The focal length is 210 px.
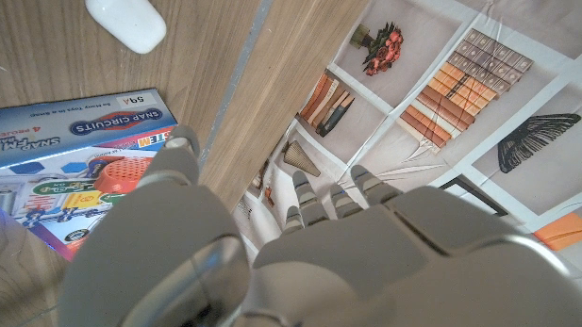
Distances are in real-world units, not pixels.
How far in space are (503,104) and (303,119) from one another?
404 millimetres

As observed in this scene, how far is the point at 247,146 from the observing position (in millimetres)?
551

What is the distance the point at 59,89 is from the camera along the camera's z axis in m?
0.205

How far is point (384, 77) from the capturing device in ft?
1.541

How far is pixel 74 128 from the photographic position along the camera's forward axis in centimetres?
19.9

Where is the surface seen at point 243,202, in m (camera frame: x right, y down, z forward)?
(-0.190, 0.143, 0.836)

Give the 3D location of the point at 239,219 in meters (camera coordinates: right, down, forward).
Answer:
(-0.218, 0.215, 0.872)

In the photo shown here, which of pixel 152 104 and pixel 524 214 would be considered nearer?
pixel 152 104

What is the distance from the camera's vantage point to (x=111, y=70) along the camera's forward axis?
0.224 metres

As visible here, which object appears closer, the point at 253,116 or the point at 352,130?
the point at 253,116

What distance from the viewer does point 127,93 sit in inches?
9.66

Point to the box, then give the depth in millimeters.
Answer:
[55, 162], 187 millimeters

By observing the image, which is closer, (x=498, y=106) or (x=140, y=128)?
(x=140, y=128)

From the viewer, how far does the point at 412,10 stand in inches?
16.52

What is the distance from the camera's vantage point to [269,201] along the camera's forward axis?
0.752 meters

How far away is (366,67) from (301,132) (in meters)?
0.222

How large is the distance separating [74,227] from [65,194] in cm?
6.9

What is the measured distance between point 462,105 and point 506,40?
0.101 metres
